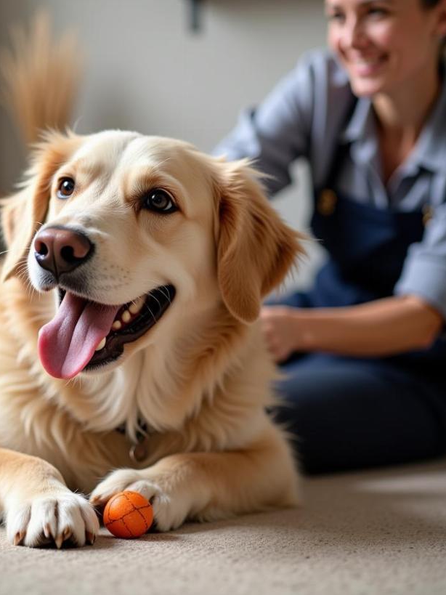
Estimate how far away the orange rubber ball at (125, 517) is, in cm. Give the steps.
Edge pixels: (102, 514), (153, 514)
True size: about 7.6 cm
Apparent size = 153 - 102 = 51 px
Focal length: about 840 px
Depth = focal length * true size / apparent size = 840 * 7.6 / 51 = 125.2 cm
